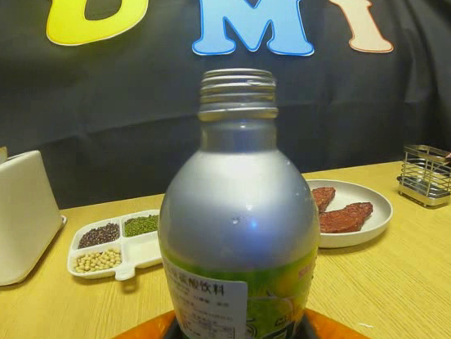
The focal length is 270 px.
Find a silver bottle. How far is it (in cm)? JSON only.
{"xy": [238, 209], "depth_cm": 8.1}
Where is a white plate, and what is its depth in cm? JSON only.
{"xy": [350, 192], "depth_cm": 43.2}
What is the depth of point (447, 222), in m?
0.33
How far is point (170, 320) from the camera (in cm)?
13.1
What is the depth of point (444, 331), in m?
0.17
